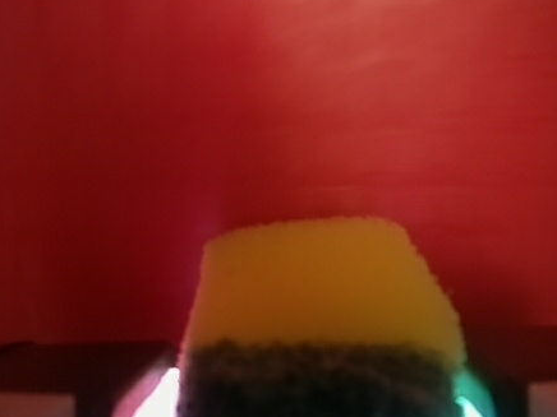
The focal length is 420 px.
- Say how far the surface at (x=376, y=79) is from the surface at (x=486, y=172). I need it in inches. No need to be exact. Answer in a sentence.
- The vector from the surface at (x=376, y=79) to the surface at (x=486, y=172) has a length of 1 inch.
- What distance is the surface at (x=452, y=176) from the camera at (inches)? No need to be exact. Answer in a sentence.
- The photo places the surface at (x=452, y=176) at a depth of 3 inches.
- The surface at (x=474, y=172) is how far from the camera (inches)? No need to be exact. Answer in a sentence.
- The surface at (x=474, y=172) lies at roughly 3 inches from the camera.
- Estimate depth: the surface at (x=486, y=172). I need it in inches. No need to be exact. Answer in a sentence.
- The depth at the surface at (x=486, y=172) is 3 inches.
- Distance between the surface at (x=452, y=176) and the surface at (x=325, y=109) please
I need it in inches. No need to be exact. Answer in a sentence.
- The surface at (x=452, y=176) and the surface at (x=325, y=109) are 1 inch apart.
